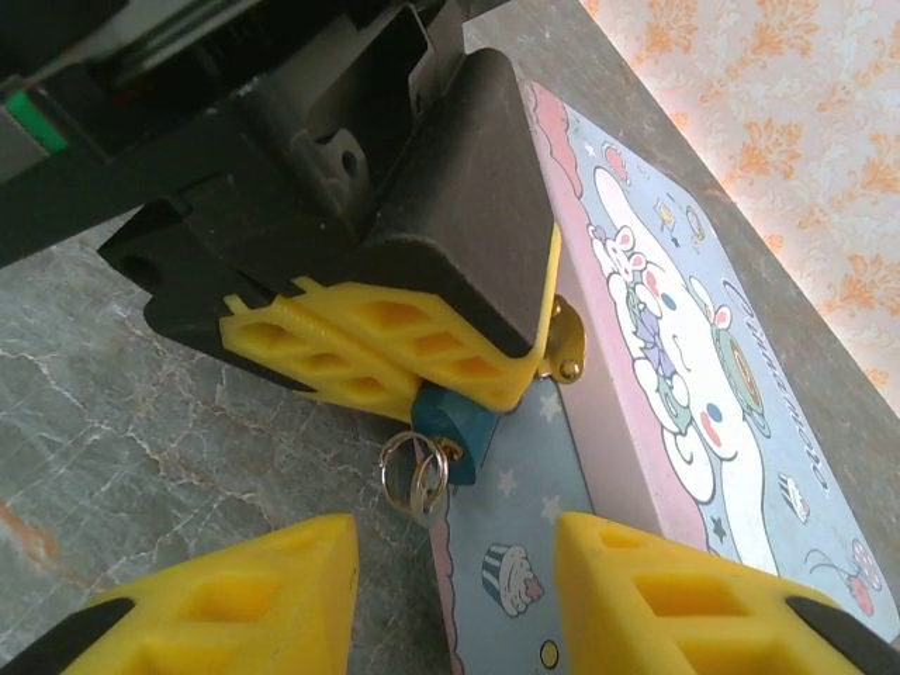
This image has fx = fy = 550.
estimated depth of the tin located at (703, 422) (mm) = 147
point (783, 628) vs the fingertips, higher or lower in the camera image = lower
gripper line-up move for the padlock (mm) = 1 to the left / 10 up
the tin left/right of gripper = right
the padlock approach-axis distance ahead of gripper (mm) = 20
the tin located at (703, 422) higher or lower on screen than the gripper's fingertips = higher
